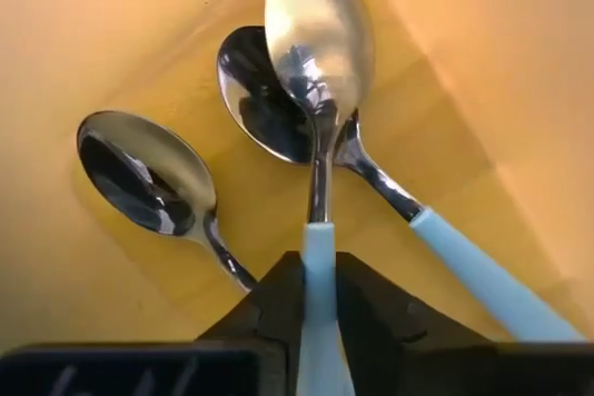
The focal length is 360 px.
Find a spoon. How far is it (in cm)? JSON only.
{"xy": [145, 168], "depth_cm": 9.4}
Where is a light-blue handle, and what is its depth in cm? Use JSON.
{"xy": [501, 284], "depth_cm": 11.1}
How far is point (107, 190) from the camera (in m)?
0.098
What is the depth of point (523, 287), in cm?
11.3
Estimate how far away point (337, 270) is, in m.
0.093
